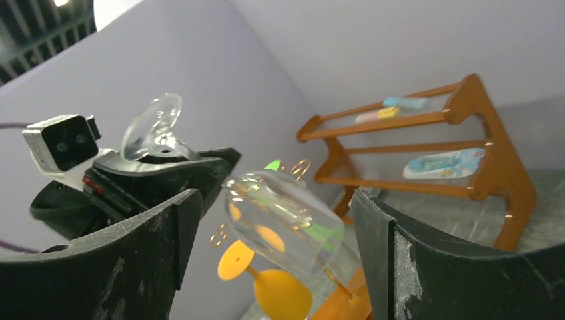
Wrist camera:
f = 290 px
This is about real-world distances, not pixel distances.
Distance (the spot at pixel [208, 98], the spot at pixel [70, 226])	652 millimetres
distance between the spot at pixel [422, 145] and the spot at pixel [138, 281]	696 millimetres
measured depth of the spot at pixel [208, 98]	887 millimetres
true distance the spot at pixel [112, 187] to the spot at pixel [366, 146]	726 millimetres
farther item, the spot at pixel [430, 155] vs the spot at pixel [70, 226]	the spot at pixel [430, 155]
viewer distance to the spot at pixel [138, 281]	87 millimetres
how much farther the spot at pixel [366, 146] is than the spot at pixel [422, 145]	179 millimetres
